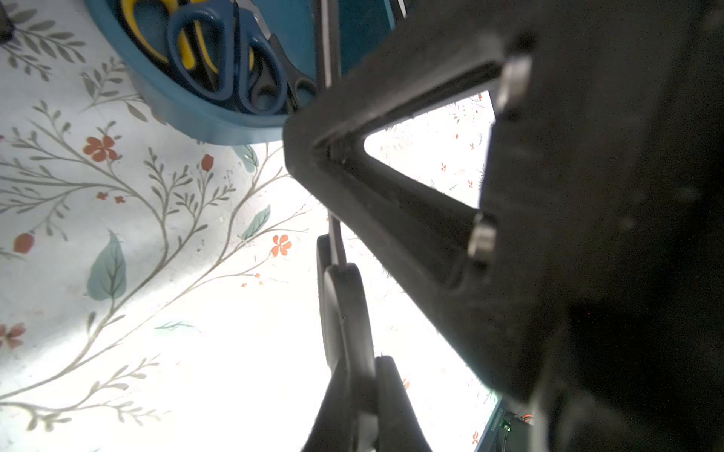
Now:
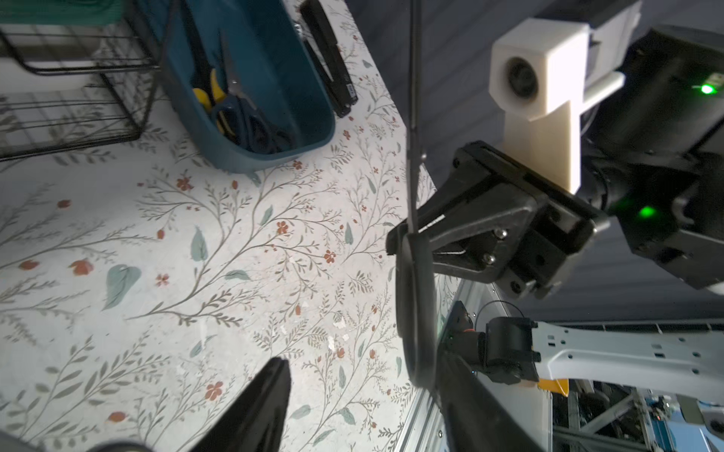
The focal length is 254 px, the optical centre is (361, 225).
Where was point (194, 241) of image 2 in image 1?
[101, 259]
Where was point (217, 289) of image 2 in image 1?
[133, 355]
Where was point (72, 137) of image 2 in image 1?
out of view
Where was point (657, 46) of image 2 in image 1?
moved
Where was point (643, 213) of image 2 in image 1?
moved
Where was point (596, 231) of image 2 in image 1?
moved
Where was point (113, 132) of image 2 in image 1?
out of view
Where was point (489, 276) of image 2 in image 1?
moved
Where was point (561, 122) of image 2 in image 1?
out of view
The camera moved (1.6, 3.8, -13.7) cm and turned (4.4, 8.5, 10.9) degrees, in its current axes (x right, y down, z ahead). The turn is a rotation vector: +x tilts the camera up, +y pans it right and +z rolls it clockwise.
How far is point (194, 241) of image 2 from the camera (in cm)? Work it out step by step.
In image 1: (101, 259)
Lens distortion: small
Corrected for the turn = (101, 259) rotated by (-4.4, -8.5, -10.9) degrees = (18, 351)
Disparity in x = 18 − 194 = -176 px
Pixels from centre = 18 − 361 = -343 px
Depth = (focal length × move right − pixels from centre × move ahead) ÷ disparity = (254 × 1.6 − (-343) × (-13.7)) ÷ (-176) = (406.4 − 4699.1) ÷ (-176) = -4292.7 ÷ (-176) = 24.4 cm
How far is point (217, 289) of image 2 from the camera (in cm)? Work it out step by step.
In image 1: (133, 355)
Lens distortion: small, but non-square pixels can throw off triangulation
Depth by eye ≈ 24.6 cm
